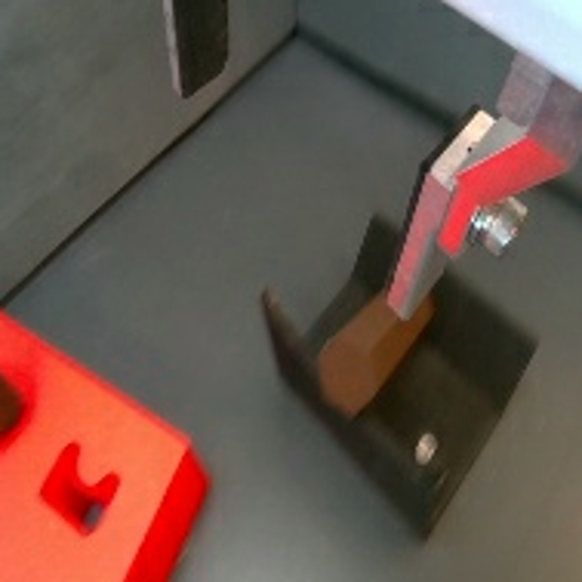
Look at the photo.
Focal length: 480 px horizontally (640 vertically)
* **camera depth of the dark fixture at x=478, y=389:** 30.8 cm.
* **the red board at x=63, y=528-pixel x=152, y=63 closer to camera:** The red board at x=63, y=528.
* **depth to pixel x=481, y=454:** 29.9 cm.
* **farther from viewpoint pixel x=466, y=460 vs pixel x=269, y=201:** Pixel x=269, y=201.
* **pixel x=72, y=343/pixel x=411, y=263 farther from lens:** Pixel x=72, y=343.
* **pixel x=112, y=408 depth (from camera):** 28.6 cm.
